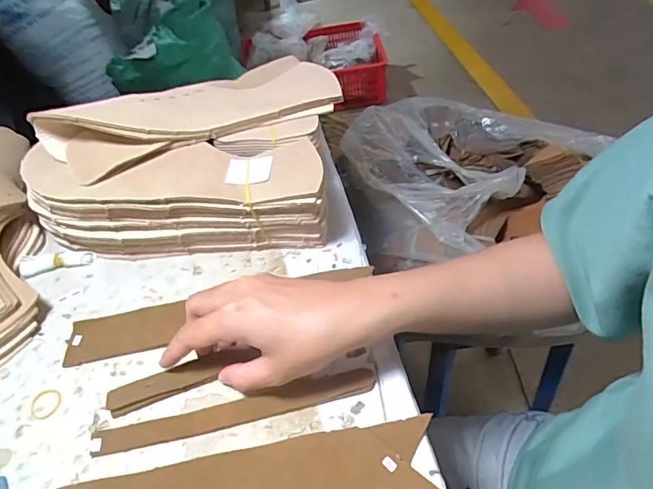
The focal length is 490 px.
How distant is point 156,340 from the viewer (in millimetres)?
380

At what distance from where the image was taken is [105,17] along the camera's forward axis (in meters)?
1.96

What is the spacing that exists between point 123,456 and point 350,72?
1.87 m

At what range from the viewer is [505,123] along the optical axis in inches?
28.39

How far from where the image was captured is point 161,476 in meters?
0.31

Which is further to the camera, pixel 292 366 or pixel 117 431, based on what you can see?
pixel 117 431

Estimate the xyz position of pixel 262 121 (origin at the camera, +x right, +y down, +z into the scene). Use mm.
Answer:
(-56, -108, 429)

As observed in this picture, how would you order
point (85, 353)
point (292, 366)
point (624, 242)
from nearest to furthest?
point (624, 242) < point (292, 366) < point (85, 353)

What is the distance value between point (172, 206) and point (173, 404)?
150 millimetres

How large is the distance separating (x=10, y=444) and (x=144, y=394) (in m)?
0.10

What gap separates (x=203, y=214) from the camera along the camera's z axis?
0.40m

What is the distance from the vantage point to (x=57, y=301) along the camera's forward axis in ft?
1.37

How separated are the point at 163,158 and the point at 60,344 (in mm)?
169

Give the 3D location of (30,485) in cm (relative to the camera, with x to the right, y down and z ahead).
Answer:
(-19.1, 15.6, 31.8)

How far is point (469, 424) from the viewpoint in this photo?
52.8 cm

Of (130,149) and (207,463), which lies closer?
(207,463)

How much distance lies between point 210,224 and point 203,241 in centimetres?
2.3

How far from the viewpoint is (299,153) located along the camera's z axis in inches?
15.59

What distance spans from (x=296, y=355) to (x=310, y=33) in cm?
221.6

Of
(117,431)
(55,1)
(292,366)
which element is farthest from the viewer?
(55,1)

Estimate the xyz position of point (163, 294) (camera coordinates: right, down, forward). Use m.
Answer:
(-0.137, 0.042, 0.413)

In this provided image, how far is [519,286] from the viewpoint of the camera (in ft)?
1.14

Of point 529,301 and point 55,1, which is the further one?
point 55,1
